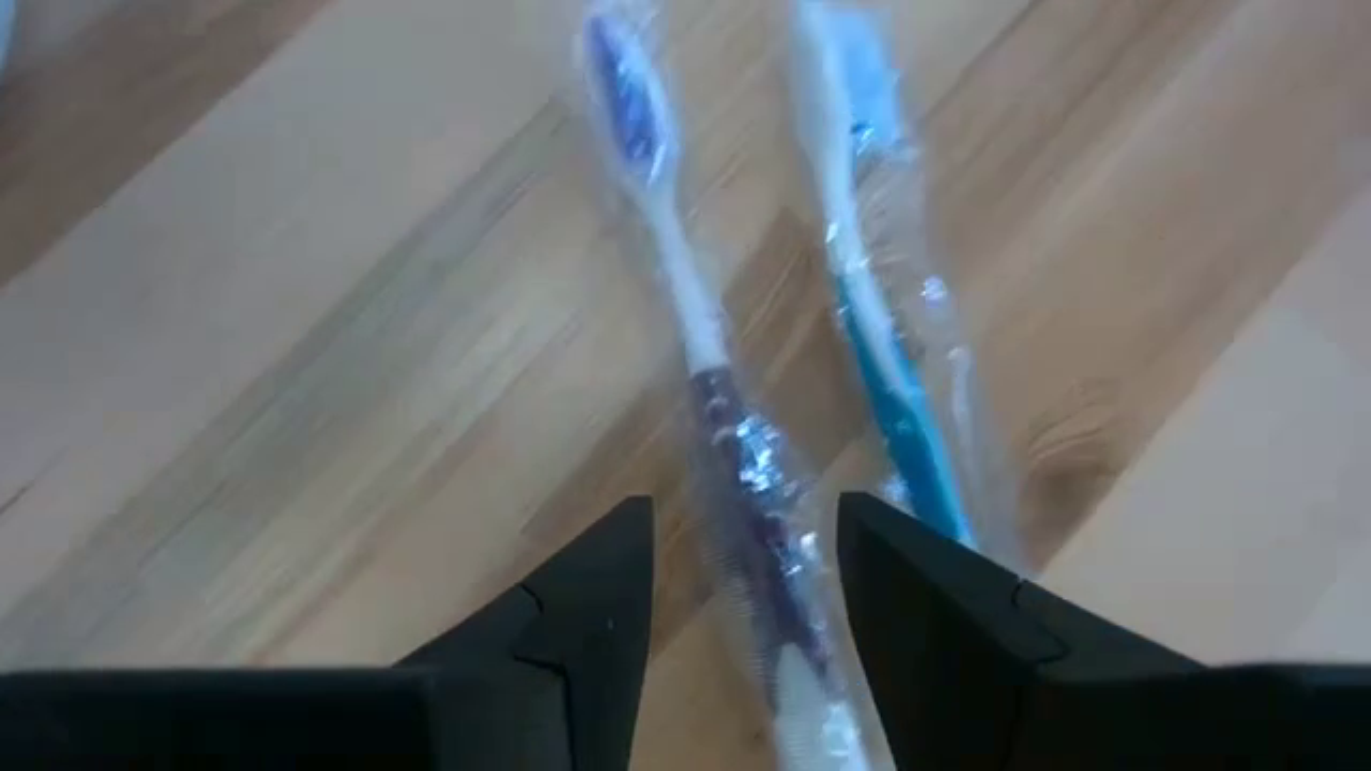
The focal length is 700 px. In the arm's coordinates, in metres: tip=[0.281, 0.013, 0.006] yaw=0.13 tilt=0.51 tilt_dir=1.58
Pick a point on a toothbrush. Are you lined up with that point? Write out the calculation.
Toothbrush: at (907, 418)
Where the gripper would land: (739, 511)
Gap right in the picture ≈ 0.031 m
Gap up in the picture ≈ 0.017 m
Picture right, in the arm's axes = (cos(yaw), sin(yaw)) = (cos(0.13), sin(0.13)) = (0.992, 0.130)
Picture up, in the arm's axes = (-sin(yaw), cos(yaw)) = (-0.130, 0.992)
Move = gap right · picture right + gap up · picture up = 0.031 · (0.992, 0.130) + 0.017 · (-0.130, 0.992) = (0.029, 0.021) m
New position = tip + move = (0.281, 0.013) + (0.029, 0.021) = (0.310, 0.034) m
Distance to move = √(0.029² + 0.021²) = 0.036 m
Lined up (within 0.02 m)? 0.036 ≥ 0.02, so no
